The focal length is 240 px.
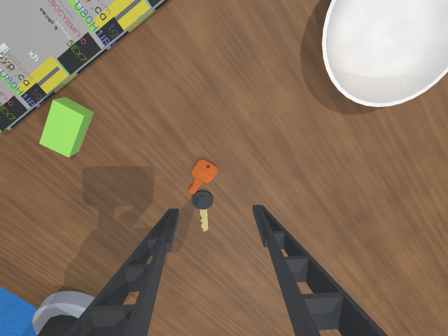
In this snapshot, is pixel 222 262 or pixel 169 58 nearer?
pixel 169 58

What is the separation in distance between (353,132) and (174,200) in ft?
0.63

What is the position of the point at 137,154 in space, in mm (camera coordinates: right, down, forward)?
(-85, -13, 238)

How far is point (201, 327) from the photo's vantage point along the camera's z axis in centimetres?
34.1

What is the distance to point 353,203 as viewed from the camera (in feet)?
0.87

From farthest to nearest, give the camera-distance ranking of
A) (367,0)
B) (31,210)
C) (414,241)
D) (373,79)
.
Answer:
(414,241) → (31,210) → (373,79) → (367,0)

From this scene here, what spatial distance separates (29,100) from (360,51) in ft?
0.92

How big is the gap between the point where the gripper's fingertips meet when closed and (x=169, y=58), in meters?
0.14

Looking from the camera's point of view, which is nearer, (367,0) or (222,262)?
(367,0)

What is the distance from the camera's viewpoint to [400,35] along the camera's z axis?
197 millimetres

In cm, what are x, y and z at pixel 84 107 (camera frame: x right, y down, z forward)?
(-12.6, -5.5, 21.9)

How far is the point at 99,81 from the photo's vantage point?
0.693ft

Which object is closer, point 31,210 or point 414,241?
point 31,210

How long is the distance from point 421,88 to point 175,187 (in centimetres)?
23.4

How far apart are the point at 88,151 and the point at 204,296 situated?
22.7 centimetres

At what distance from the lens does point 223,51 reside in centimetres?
20.4

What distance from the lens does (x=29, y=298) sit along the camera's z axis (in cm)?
31.3

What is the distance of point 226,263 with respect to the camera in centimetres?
29.5

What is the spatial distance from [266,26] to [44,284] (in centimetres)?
38.4

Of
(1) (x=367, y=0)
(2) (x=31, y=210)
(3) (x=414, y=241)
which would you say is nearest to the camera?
(1) (x=367, y=0)

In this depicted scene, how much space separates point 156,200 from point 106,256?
0.10 metres

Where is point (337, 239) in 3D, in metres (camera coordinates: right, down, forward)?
(0.132, 0.083, 0.283)

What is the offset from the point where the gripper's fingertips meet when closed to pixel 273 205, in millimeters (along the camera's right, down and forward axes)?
(58, 18, 135)

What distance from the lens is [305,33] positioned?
0.20 metres

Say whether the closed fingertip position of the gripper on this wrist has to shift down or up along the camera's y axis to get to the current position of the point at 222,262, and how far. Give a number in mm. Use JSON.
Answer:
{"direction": "down", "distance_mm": 92}

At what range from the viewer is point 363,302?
32.6 cm

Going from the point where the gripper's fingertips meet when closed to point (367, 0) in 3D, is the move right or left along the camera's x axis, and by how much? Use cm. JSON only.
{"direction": "right", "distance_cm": 11.5}
